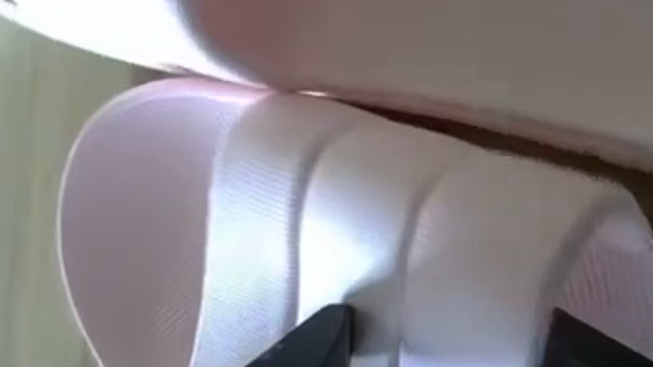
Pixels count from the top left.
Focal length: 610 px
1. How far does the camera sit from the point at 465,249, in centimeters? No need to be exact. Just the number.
9
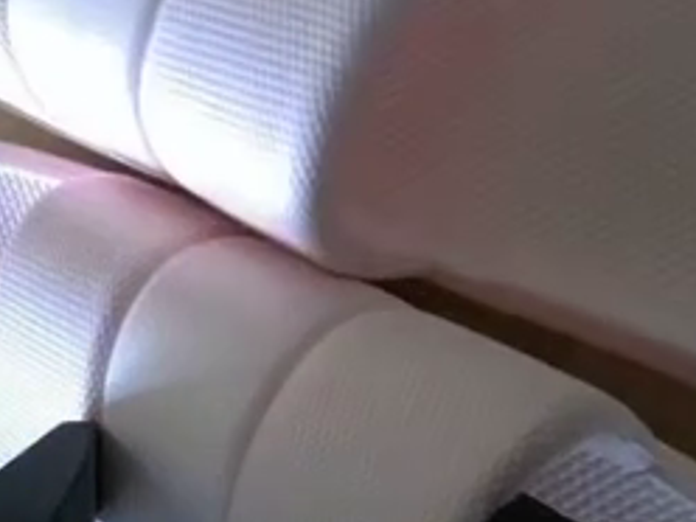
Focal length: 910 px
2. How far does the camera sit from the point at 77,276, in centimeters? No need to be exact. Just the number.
11
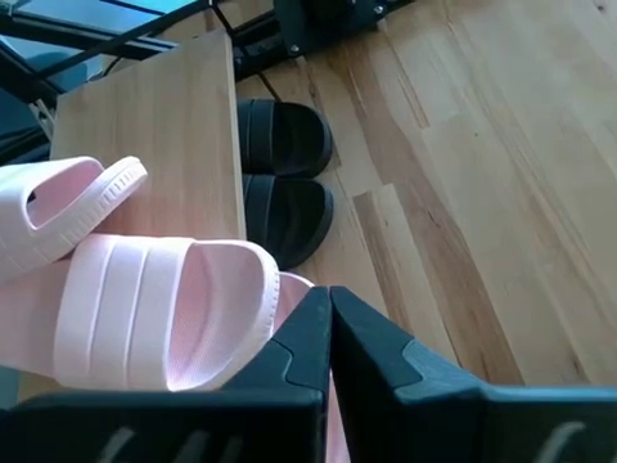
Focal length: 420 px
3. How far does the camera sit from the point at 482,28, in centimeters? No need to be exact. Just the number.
47
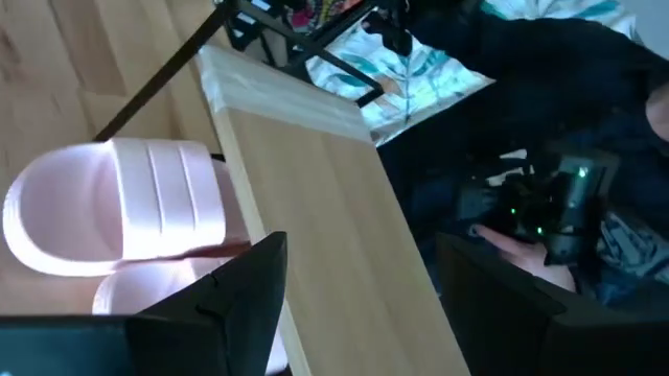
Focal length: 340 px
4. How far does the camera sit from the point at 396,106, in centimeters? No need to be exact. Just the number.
221
